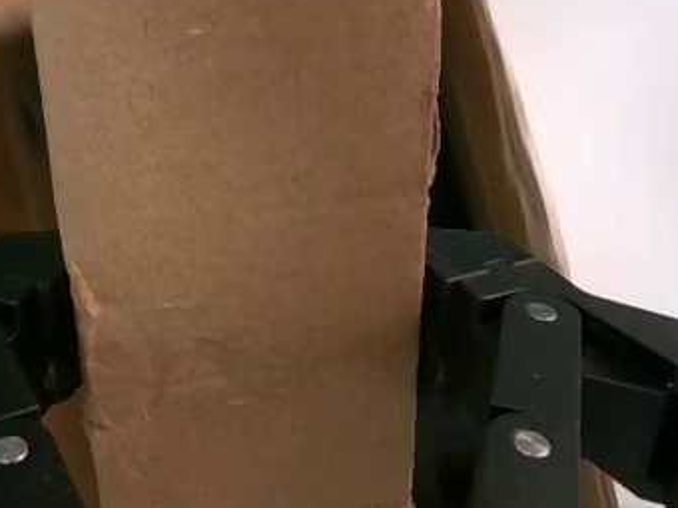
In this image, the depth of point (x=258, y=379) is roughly 13.6 cm.
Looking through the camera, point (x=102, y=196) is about 12.0 cm away.
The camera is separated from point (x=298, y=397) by 13.9 cm.
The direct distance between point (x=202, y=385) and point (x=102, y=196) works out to 3.5 cm.
